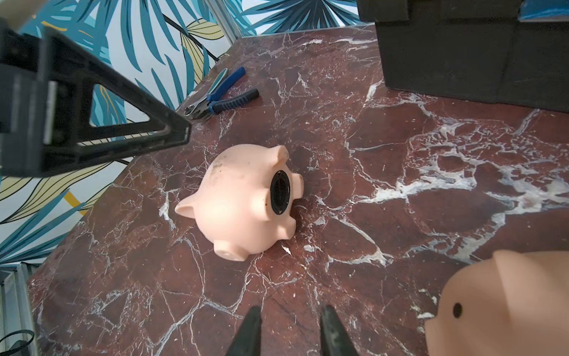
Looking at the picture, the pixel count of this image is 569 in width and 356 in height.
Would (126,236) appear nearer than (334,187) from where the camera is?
No

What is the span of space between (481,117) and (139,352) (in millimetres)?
468

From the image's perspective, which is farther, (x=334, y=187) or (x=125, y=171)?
(x=125, y=171)

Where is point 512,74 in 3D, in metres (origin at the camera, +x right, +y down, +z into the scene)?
(0.218, -0.092, 0.228)

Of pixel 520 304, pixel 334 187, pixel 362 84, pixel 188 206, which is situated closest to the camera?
pixel 520 304

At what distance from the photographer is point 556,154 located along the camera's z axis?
21.5cm

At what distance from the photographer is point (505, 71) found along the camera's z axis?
0.751 ft

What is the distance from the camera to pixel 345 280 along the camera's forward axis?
236 mm

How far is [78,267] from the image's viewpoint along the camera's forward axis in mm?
435

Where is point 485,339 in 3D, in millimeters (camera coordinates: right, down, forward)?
(93, 69, 110)

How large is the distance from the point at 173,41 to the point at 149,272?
541 millimetres

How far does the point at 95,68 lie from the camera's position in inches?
4.99

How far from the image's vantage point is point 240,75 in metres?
0.549

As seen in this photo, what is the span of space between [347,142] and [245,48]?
0.443m

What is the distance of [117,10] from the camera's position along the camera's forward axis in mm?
534

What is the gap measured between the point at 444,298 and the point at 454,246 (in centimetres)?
8.3

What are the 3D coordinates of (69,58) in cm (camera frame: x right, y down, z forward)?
(-10.4, -5.4, 11.9)

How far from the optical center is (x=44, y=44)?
111mm

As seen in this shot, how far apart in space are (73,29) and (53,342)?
20.65 inches

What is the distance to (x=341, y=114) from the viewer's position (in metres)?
0.358

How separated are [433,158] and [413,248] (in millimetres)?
99

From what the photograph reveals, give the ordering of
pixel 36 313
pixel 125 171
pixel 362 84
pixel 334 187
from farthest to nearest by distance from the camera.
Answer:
pixel 125 171 > pixel 36 313 > pixel 362 84 > pixel 334 187

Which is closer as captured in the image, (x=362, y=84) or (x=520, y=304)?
(x=520, y=304)
